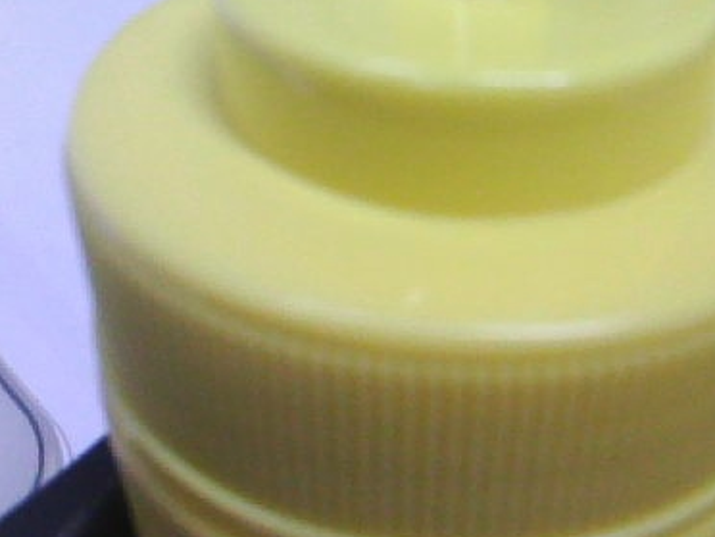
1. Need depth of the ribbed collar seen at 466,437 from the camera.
~0.059 metres.
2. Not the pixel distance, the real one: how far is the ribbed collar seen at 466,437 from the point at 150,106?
~0.033 metres.
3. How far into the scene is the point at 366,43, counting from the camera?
~0.060 metres.
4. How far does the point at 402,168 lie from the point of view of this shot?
~0.060 metres.
